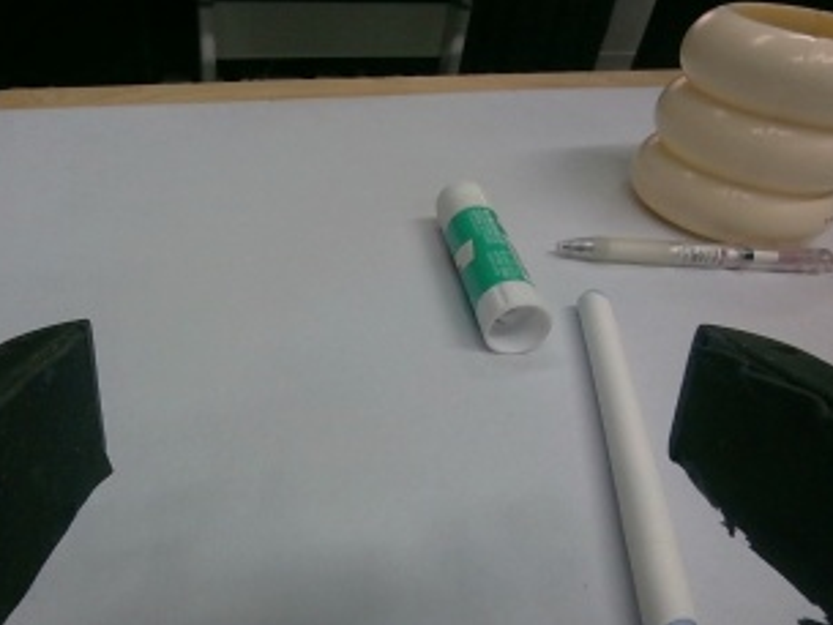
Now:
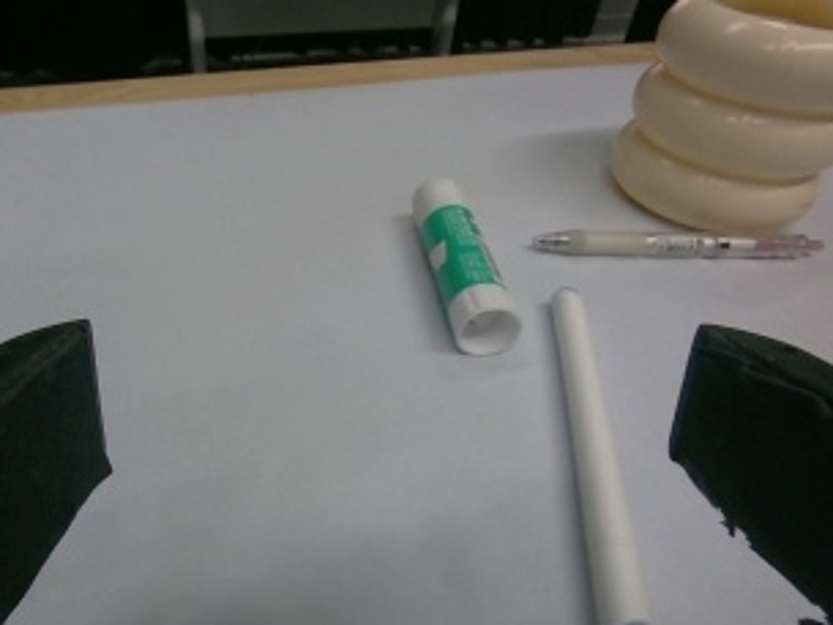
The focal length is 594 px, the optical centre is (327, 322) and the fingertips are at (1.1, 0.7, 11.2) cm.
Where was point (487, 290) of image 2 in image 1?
[517, 287]
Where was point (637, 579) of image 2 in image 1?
[682, 577]
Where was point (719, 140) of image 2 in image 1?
[744, 152]
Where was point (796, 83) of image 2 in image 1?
[822, 95]
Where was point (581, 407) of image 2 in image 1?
[614, 405]
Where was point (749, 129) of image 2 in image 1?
[774, 141]
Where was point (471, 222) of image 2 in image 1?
[497, 223]
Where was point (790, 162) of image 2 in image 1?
[814, 175]
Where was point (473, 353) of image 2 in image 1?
[501, 351]
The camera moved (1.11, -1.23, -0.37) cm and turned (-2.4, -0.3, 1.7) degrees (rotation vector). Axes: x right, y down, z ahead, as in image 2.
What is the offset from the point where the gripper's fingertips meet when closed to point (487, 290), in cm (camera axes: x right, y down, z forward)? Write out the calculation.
In image 1: (517, 287)
Lens distortion: small
Without the rotation = (517, 287) rotated by (2.4, 0.3, -1.7) degrees = (520, 256)
Shift in y = 256 - 290 = -34 px
Pixels from centre = 256 - 322 = -66 px
Depth = (focal length × move down - pixels from centre × move ahead) / shift = (594 × (-1.23) - (-66) × (-0.37)) / (-34) = (-730.62 - 24.42) / (-34) = -755.04 / (-34) = 22.2 cm
Right of the camera = (x - centre x) × depth / focal length = (487 - 327) × 22.2 / 594 = 6.0 cm
Down from the camera = (y - centre y) × depth / focal length = (290 - 322) × 22.2 / 594 = -1.2 cm
From the fingertips = (right, down, depth) - fingertips = (6.0, -1.2, 22.2) - (1.1, 0.7, 11.2) = (4.9, -1.9, 11.0) cm
Is that point where the fingertips would close? no
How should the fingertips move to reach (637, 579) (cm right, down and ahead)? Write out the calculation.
In image 1: (682, 577)
Lens distortion: small
Without the rotation = (682, 577) rotated by (2.4, 0.3, -1.7) degrees = (687, 538)
Shift in x = 687 - 637 = 50 px
Pixels from centre = 687 - 327 = 360 px
Depth = (focal length × move right - pixels from centre × move ahead) / shift = (594 × 1.11 - 360 × (-0.37)) / 50 = (659.34 - (-133.2)) / 50 = 792.54 / 50 = 15.9 cm
Right of the camera = (x - centre x) × depth / focal length = (637 - 327) × 15.9 / 594 = 8.3 cm
Down from the camera = (y - centre y) × depth / focal length = (579 - 322) × 15.9 / 594 = 6.9 cm
From the fingertips = (right, down, depth) - fingertips = (8.3, 6.9, 15.9) - (1.1, 0.7, 11.2) = (7.2, 6.2, 4.7) cm
Is that point where the fingertips would close? no
